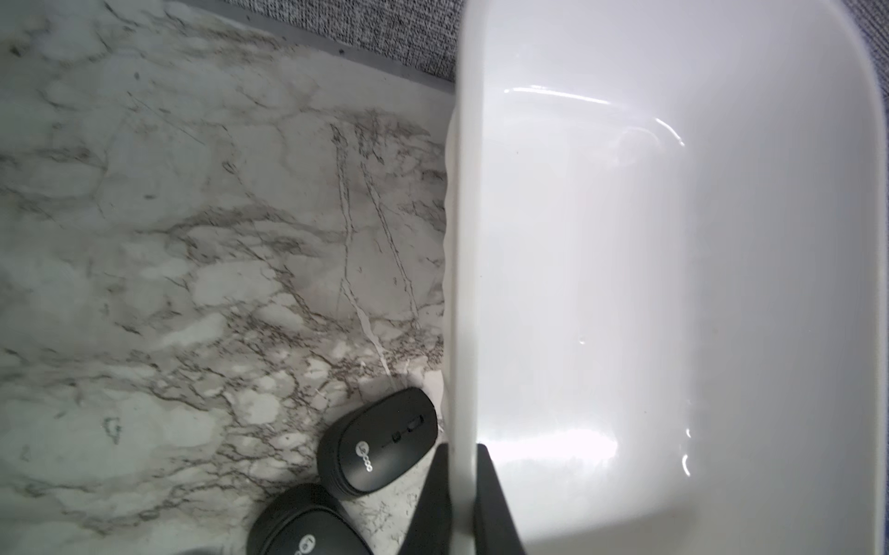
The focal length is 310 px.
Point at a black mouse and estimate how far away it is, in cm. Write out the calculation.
Pixel: (372, 446)
Edges: (359, 408), (395, 478)
Size in pixels = sqrt((395 - 359)^2 + (478 - 408)^2) = 79 px
Actual size: about 5.7 cm
Distance = focal length * actual size / size in pixels = 310 * 5.7 / 79 = 22.4 cm
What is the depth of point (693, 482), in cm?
16.1
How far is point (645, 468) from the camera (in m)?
0.157
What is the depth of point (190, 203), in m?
0.243
